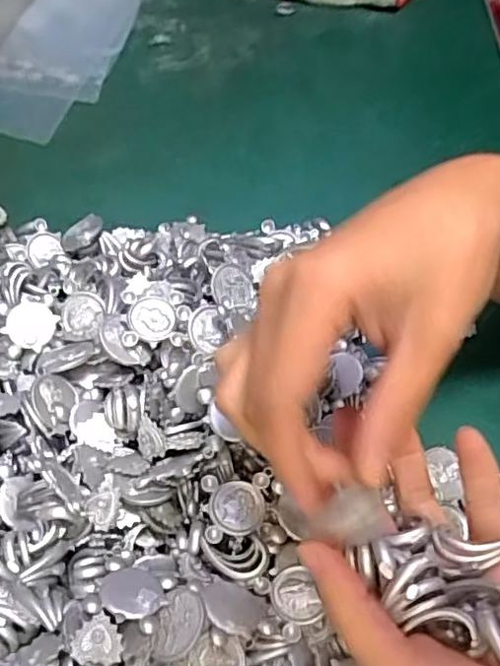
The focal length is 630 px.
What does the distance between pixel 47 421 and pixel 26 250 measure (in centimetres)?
15.6

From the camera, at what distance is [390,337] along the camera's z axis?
21.7 cm

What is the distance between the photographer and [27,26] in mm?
620

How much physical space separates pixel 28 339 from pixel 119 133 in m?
0.271

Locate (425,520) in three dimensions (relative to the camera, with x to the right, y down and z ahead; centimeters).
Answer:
(6.8, 7.5, 24.7)

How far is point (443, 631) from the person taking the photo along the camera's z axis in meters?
0.216

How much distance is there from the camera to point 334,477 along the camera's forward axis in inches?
8.73

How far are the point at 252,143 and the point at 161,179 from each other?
0.263 ft

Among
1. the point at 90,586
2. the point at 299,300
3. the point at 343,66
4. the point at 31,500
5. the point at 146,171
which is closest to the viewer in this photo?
the point at 299,300

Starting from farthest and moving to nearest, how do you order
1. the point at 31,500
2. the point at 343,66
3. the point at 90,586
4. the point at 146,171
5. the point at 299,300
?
the point at 343,66 → the point at 146,171 → the point at 31,500 → the point at 90,586 → the point at 299,300

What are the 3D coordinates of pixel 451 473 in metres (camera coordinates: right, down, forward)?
(0.105, 0.077, 0.340)

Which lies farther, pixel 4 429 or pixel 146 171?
pixel 146 171

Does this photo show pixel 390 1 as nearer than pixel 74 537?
No

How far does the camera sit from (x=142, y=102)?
564 mm

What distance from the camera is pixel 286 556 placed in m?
0.274

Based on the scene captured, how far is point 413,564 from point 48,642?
14.1cm

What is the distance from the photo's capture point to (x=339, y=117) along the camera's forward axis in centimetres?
56.4

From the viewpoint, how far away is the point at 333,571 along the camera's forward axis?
0.212 metres

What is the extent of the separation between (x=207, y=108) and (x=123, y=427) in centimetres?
34.5

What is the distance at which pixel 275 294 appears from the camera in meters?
0.218

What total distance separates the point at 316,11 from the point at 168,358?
0.446m

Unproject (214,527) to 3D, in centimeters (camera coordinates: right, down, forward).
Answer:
(-1.6, 8.8, 27.3)

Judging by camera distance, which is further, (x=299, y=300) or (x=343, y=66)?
(x=343, y=66)
